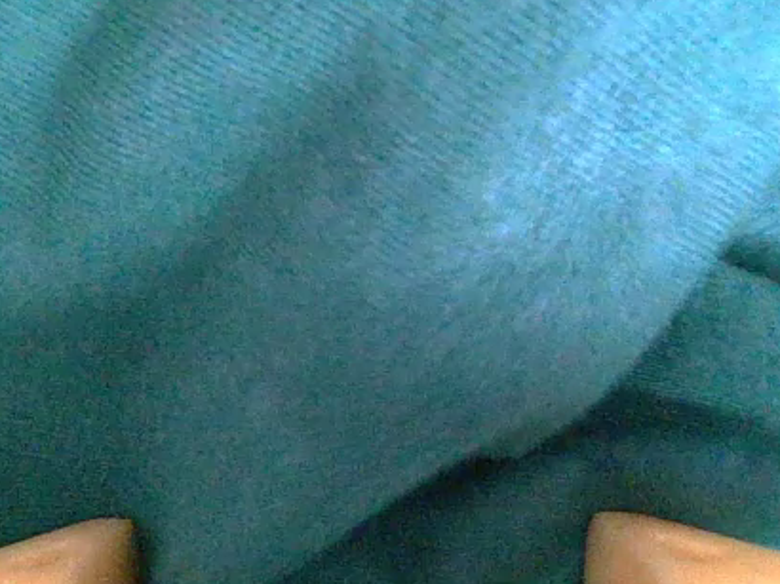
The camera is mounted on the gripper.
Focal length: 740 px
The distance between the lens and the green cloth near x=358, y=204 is 3.2 inches.
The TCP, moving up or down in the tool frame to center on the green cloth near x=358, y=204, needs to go 1.7 inches up.
